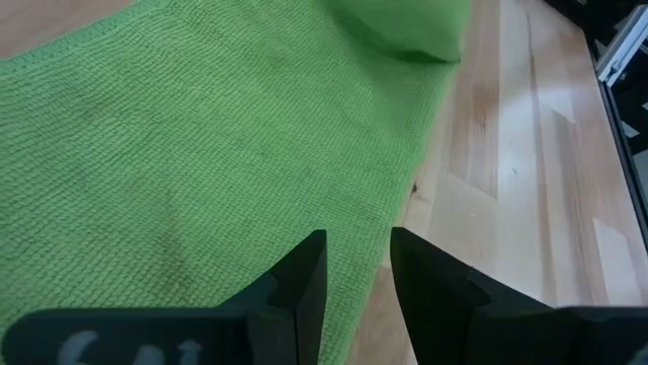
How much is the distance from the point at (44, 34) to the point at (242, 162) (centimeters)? 9.3cm
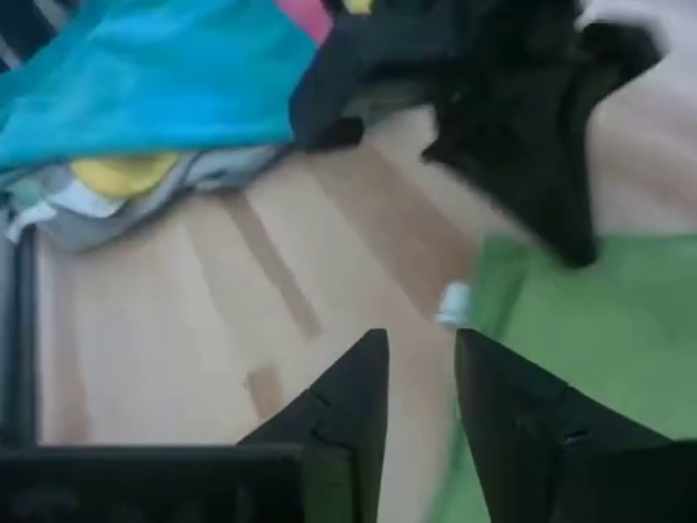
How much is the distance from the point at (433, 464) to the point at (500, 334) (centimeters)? 6.3cm
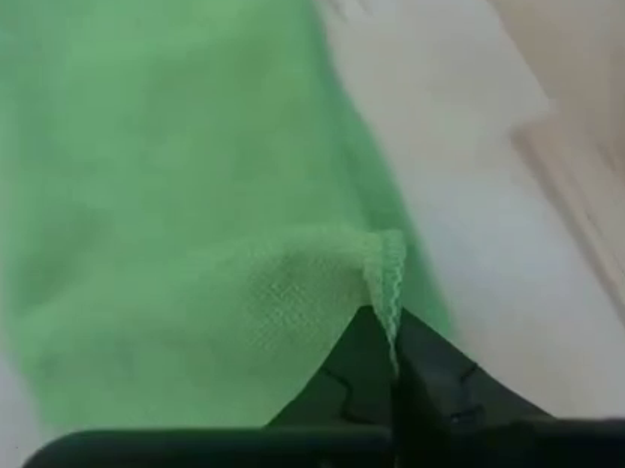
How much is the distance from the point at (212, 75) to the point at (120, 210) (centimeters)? 6.7cm
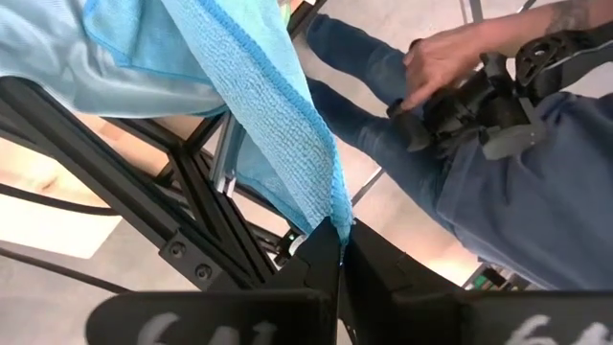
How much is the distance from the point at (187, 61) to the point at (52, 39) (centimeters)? 9.5cm
